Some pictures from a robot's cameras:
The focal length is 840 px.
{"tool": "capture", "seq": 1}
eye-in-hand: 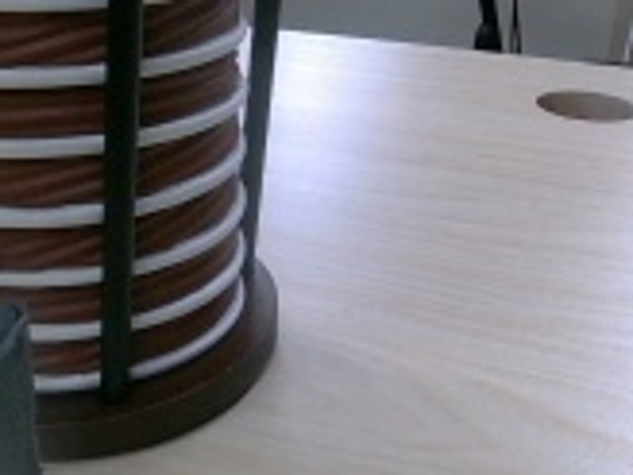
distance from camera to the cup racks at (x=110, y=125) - 0.161 m.
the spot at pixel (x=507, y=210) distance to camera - 0.323 m.
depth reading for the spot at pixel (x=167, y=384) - 0.198 m.
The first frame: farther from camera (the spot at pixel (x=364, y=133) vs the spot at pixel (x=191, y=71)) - The spot at pixel (x=364, y=133).
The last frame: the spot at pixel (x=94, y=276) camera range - 0.180 m.
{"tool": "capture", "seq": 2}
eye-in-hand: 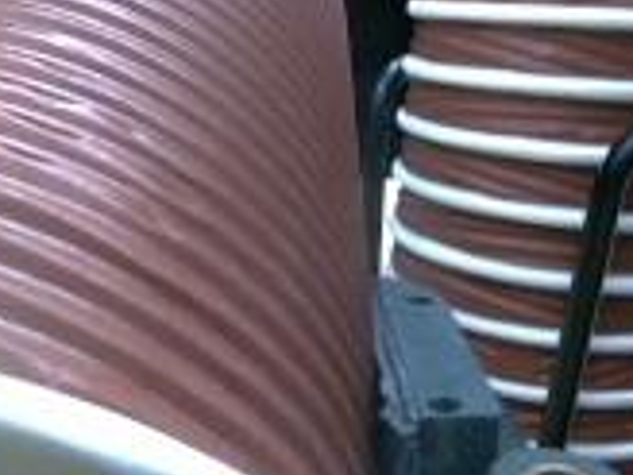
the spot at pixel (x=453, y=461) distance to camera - 0.078 m.
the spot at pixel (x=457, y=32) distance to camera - 0.198 m.
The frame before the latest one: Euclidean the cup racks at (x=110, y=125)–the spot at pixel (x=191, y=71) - 0.025 m.
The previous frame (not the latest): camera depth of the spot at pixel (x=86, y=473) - 0.187 m.
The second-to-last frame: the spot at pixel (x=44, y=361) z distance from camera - 0.188 m.
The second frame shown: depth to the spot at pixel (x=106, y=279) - 0.062 m.
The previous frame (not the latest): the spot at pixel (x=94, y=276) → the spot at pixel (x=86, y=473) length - 0.046 m.
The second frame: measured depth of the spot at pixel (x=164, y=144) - 0.076 m.
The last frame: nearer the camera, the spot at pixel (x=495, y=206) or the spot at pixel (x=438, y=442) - The spot at pixel (x=438, y=442).
